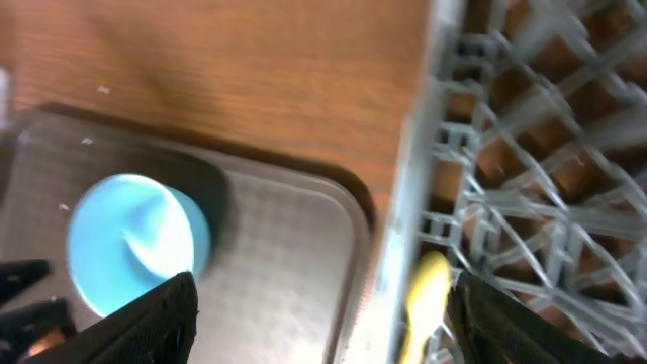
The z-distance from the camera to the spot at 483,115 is 23.7 cm.
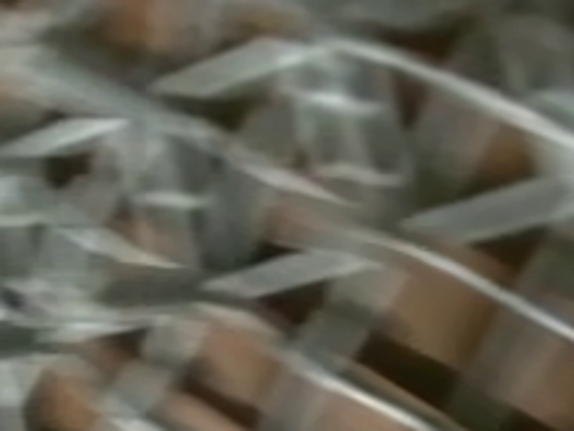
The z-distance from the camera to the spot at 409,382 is 23.4 cm.
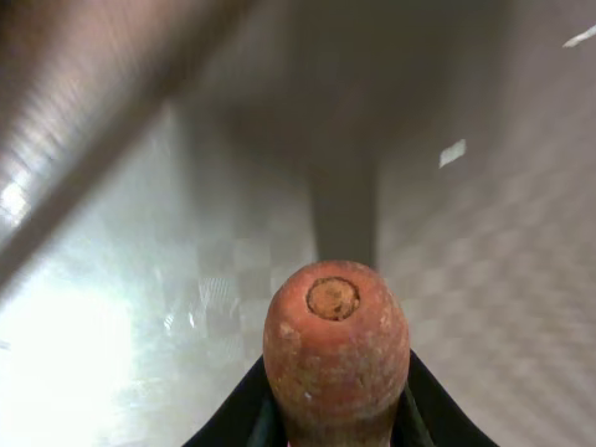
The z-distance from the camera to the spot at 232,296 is 15.0 cm.
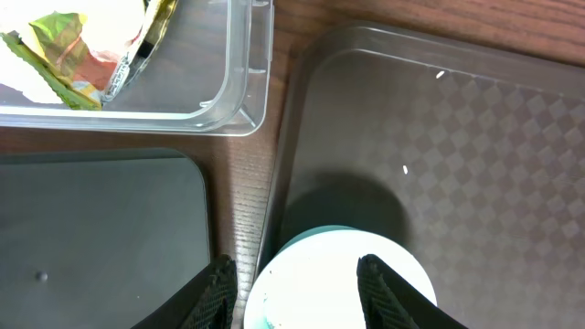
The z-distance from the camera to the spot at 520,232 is 23.1 cm.
